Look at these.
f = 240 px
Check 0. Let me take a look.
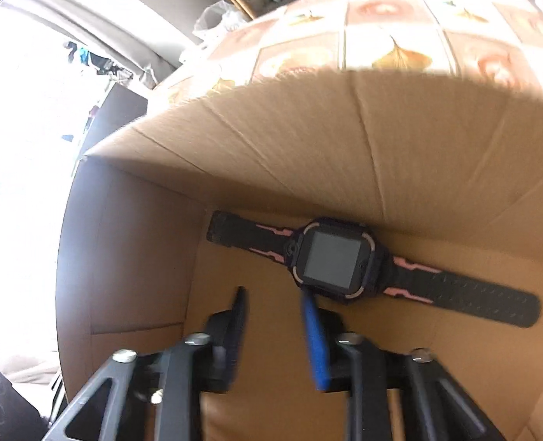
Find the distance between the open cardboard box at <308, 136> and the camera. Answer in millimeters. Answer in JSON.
{"result_mm": 63}
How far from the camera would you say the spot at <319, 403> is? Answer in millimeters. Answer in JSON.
{"result_mm": 118}
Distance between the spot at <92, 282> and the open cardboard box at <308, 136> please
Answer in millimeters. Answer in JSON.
{"result_mm": 142}
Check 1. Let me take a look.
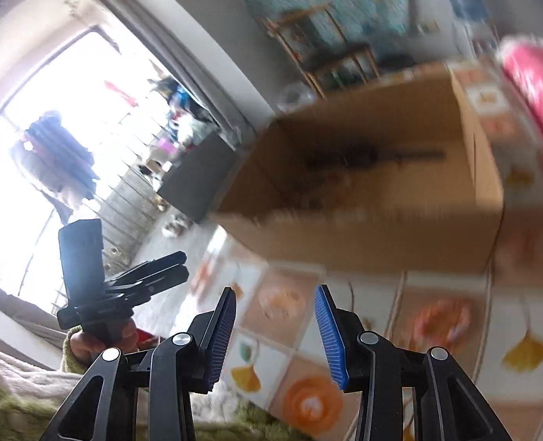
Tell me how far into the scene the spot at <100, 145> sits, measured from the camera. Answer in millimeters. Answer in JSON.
{"result_mm": 2003}
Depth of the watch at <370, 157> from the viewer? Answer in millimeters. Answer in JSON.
{"result_mm": 315}
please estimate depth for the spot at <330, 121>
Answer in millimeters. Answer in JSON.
{"result_mm": 332}
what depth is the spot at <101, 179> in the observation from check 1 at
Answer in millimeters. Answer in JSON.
{"result_mm": 2072}
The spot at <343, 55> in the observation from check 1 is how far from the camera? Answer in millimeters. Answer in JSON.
{"result_mm": 984}
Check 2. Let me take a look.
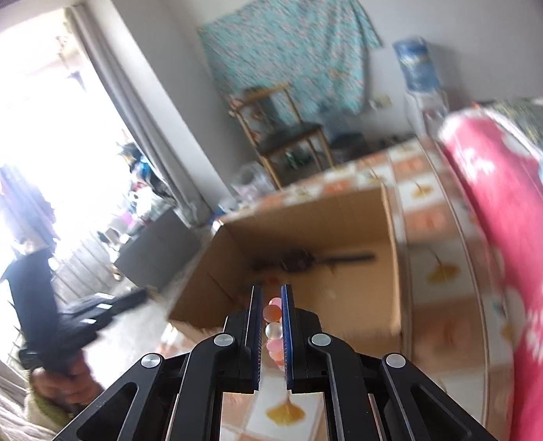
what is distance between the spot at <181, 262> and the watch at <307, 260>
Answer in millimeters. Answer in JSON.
{"result_mm": 1423}
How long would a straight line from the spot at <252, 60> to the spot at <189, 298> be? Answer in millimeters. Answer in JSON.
{"result_mm": 1912}
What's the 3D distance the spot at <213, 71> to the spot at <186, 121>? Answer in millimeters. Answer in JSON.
{"result_mm": 635}
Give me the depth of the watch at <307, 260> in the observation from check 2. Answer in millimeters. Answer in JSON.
{"result_mm": 409}
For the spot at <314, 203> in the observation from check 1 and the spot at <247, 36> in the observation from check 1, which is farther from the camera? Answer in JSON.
{"result": "spot at <247, 36> in the observation from check 1"}
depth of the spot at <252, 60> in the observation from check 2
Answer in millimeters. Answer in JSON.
{"result_mm": 1620}
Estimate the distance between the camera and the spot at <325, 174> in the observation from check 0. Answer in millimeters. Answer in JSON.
{"result_mm": 84}
